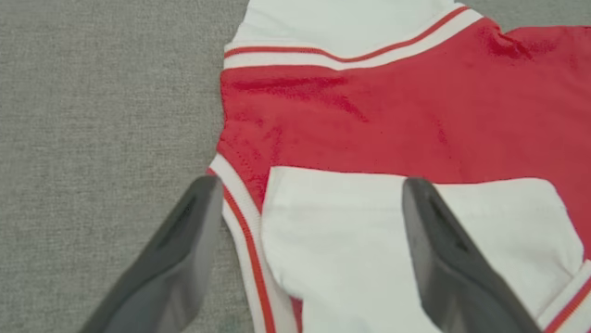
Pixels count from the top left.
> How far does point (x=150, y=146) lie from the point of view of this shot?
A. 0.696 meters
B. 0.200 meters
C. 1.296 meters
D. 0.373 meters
B. 0.200 meters
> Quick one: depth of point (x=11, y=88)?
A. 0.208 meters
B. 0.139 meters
A. 0.208 meters
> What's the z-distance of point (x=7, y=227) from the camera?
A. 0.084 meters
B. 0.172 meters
B. 0.172 meters
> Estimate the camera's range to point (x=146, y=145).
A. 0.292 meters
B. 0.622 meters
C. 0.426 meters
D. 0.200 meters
D. 0.200 meters
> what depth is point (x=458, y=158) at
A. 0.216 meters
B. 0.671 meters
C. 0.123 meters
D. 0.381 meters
A. 0.216 meters
